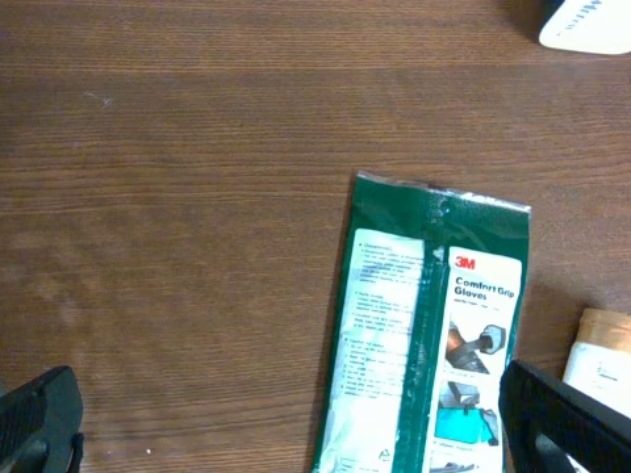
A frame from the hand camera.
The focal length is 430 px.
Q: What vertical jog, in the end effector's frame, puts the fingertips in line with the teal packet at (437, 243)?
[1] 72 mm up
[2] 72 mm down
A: [2] 72 mm down
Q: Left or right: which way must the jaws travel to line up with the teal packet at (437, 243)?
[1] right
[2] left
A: [1] right
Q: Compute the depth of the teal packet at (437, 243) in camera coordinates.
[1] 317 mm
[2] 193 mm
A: [1] 317 mm
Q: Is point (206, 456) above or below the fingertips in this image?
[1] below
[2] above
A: [1] below
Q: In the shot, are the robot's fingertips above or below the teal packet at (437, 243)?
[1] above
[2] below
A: [2] below
